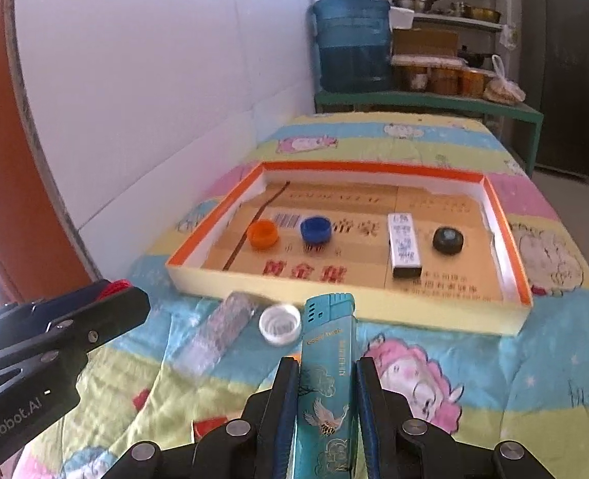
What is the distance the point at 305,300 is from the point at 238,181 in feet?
0.97

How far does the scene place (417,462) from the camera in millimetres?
60

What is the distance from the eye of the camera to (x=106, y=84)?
27.6 centimetres

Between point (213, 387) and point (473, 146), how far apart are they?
58.5 centimetres

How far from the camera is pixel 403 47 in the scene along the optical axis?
3.170ft

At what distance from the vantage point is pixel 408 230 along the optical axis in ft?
0.94

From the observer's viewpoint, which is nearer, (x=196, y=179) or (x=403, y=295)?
(x=403, y=295)

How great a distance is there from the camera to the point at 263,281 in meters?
0.23

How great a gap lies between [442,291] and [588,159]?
2.27 metres

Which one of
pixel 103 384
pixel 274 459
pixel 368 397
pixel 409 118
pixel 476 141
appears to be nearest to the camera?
pixel 274 459

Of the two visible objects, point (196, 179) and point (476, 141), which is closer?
point (196, 179)

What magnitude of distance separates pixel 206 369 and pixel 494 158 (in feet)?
1.80

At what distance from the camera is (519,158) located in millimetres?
1778

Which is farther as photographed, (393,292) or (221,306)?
(221,306)

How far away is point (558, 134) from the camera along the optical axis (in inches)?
56.14

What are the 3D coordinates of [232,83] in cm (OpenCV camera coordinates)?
(-12.0, -28.9, 53.0)

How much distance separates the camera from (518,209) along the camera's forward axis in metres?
0.33

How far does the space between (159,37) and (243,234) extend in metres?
0.30

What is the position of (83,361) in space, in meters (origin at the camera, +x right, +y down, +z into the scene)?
(-0.081, 0.042, 0.093)

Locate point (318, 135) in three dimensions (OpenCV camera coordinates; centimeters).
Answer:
(4.5, -21.8, 63.5)

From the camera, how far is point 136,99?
1.071 feet

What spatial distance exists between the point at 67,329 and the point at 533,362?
271mm

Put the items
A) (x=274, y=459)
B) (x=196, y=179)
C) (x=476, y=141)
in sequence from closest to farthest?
(x=274, y=459)
(x=196, y=179)
(x=476, y=141)
